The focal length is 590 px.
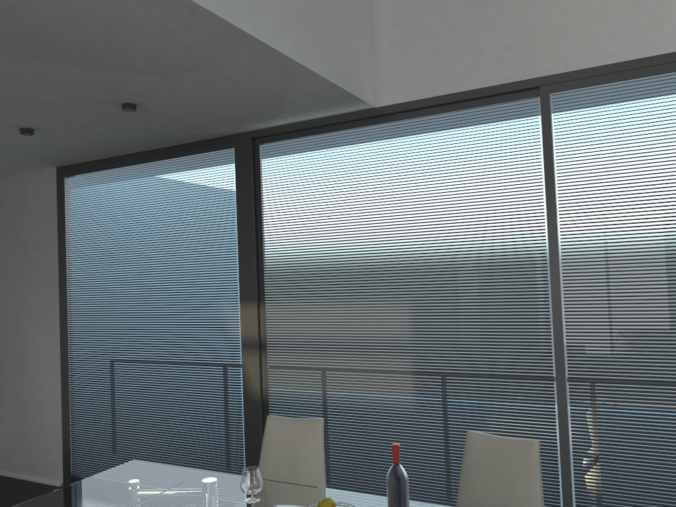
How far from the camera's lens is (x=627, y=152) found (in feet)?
9.80

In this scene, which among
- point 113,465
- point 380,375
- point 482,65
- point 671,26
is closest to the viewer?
point 671,26

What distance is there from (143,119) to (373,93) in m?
1.46

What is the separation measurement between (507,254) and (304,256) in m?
1.33

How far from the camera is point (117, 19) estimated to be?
2.29 metres

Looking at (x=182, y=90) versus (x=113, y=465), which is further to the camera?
(x=113, y=465)

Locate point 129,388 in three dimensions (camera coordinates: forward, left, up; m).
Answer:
(4.58, 1.64, -1.06)

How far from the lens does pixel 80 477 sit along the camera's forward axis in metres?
4.82

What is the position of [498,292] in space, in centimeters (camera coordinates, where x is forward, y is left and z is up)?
(327, -90, -22)

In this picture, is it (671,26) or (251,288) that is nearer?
(671,26)

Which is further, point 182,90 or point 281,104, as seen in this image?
point 281,104

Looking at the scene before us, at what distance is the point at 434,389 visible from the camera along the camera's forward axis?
3.47 meters

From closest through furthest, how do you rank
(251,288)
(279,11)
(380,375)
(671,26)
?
(279,11), (671,26), (380,375), (251,288)

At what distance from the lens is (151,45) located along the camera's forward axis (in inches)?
101

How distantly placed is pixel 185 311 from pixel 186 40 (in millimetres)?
2314

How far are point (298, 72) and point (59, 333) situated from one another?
335 cm

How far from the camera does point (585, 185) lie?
308 centimetres

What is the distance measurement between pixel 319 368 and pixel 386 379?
0.49 metres

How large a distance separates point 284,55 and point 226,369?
231cm

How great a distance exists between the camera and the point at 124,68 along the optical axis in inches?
111

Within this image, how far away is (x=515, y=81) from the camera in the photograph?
3.25m

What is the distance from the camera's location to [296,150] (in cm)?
390

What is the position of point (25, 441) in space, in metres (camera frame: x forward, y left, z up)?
(5.16, 2.75, -1.66)
